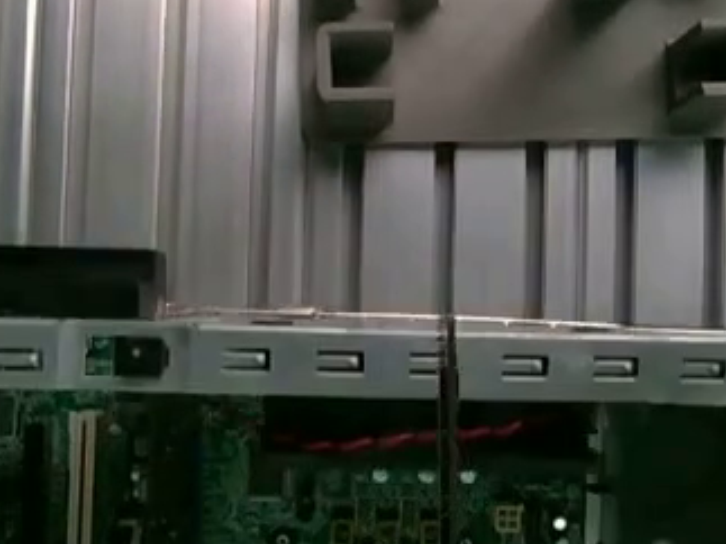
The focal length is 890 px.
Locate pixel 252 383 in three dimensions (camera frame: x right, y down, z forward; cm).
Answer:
(-2.6, 2.6, 21.1)

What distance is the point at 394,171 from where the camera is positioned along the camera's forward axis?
1.260 ft

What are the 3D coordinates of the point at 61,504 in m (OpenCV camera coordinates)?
(-0.120, 0.093, 0.360)

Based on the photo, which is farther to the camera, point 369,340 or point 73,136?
point 73,136

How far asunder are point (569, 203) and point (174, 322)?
22.1 cm

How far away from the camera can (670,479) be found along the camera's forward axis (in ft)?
0.95

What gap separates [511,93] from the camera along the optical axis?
14.97 inches

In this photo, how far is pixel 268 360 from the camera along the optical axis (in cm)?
21.1

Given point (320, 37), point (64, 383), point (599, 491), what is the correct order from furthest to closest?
point (599, 491) → point (320, 37) → point (64, 383)

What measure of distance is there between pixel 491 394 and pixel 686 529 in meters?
0.11

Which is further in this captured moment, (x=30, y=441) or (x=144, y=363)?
(x=30, y=441)

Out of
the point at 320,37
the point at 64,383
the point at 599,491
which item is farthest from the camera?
the point at 599,491

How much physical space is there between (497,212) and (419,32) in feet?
0.28

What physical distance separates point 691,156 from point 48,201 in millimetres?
278

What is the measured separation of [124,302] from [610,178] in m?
0.23

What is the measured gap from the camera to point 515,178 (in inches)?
15.10

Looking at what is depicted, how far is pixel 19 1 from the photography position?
0.39 meters

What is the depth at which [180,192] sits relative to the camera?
38.4 centimetres

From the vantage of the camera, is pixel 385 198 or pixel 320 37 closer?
pixel 320 37

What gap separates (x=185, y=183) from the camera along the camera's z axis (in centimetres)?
38.4

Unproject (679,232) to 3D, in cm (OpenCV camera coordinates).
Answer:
(13.8, -1.7, 38.3)

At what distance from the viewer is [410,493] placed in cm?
36.5

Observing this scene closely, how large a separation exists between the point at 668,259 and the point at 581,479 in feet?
0.34
